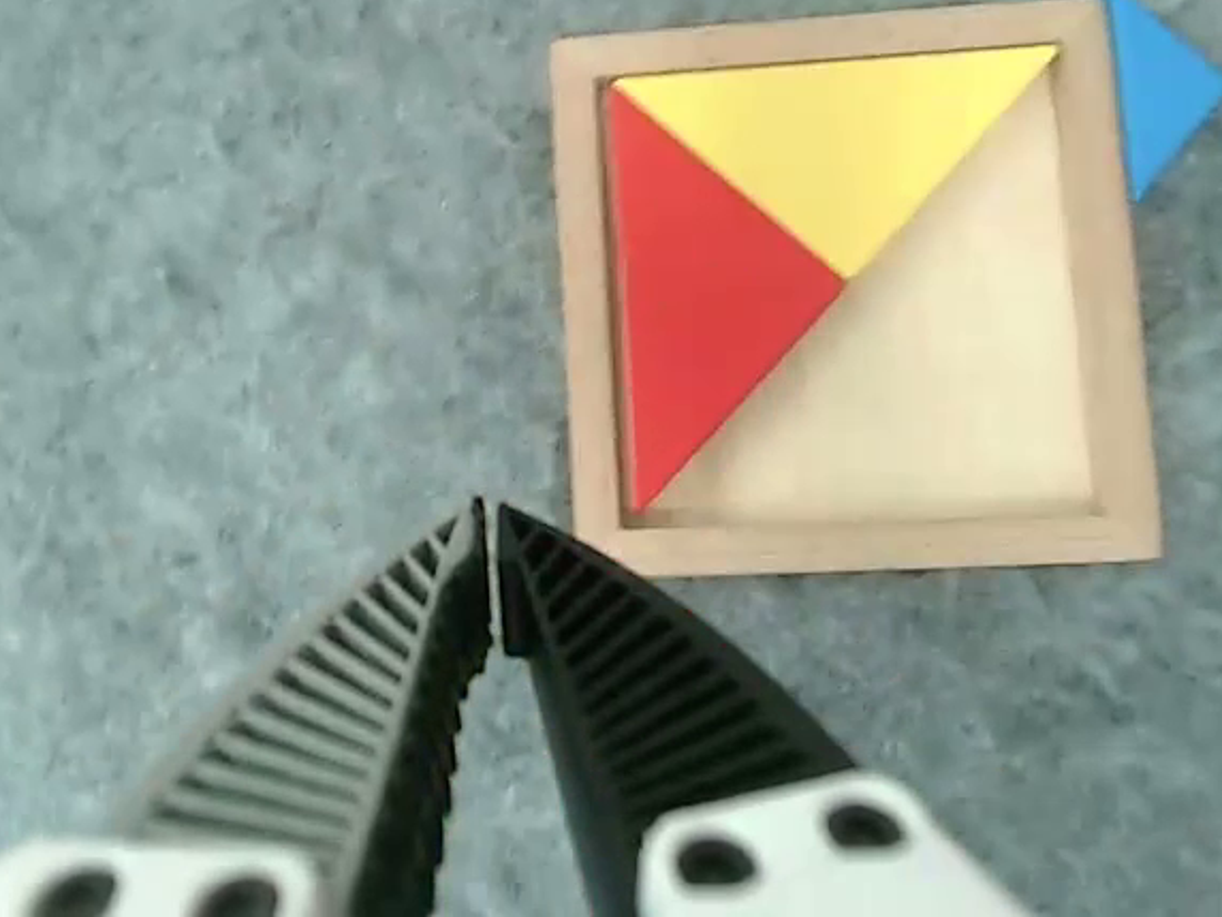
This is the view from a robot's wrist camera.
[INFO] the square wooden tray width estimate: 11.5 cm
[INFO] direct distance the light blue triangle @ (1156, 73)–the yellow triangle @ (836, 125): 6.5 cm
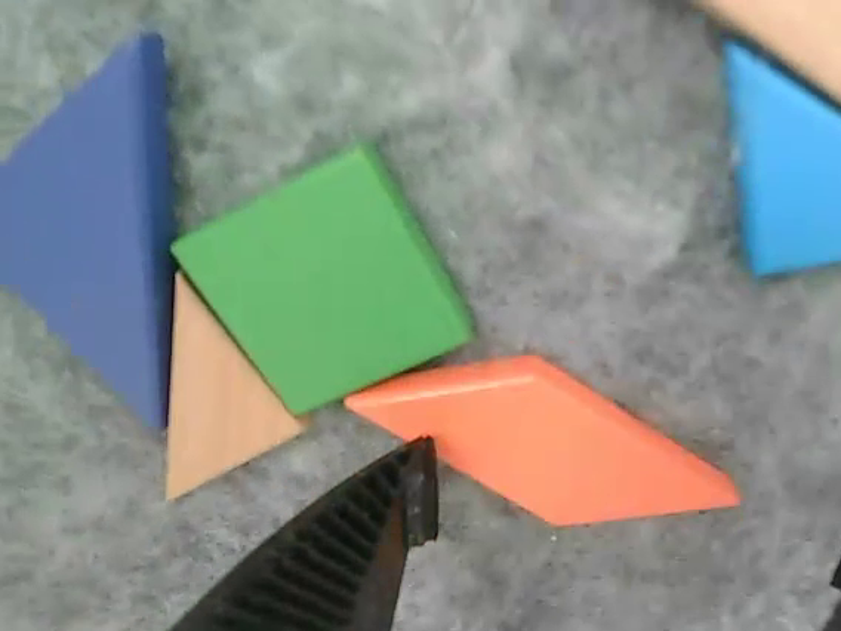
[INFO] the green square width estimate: 3.7 cm
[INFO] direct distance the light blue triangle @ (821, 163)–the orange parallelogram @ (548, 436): 6.3 cm
